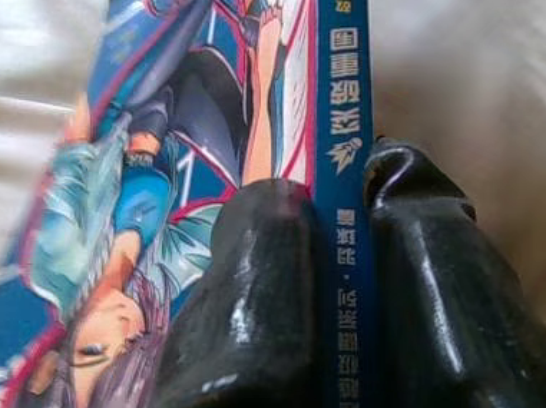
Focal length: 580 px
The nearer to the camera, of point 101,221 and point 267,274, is point 267,274.
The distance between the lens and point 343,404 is 2.9 inches.
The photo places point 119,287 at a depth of 7.3 inches.
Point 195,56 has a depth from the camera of 8.2 inches.
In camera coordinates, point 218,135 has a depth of 6.9 inches.
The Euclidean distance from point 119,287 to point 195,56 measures 3.4 inches.
